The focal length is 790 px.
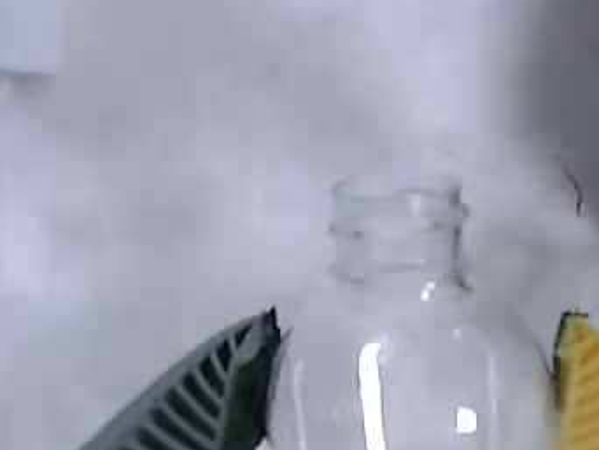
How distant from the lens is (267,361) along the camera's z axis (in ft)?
0.396

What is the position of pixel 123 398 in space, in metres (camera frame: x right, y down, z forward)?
(-0.038, 0.037, 0.174)

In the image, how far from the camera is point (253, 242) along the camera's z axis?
16.5cm

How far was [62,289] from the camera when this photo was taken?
0.554 feet

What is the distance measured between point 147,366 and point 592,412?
0.099 meters

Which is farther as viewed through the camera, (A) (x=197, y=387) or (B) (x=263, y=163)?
(B) (x=263, y=163)

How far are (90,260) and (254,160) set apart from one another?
40 mm

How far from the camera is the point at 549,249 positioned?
0.536 ft

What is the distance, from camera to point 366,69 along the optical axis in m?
0.158

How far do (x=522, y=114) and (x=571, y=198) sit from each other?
21mm

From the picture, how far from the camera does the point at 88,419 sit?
175 millimetres

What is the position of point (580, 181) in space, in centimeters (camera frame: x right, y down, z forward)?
(5.8, -0.9, 16.0)

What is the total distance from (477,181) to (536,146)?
0.014 metres

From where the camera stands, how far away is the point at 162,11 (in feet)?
0.512

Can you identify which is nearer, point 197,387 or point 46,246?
point 197,387

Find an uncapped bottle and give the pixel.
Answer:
[401, 235]

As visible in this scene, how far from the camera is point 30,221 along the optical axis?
0.166m
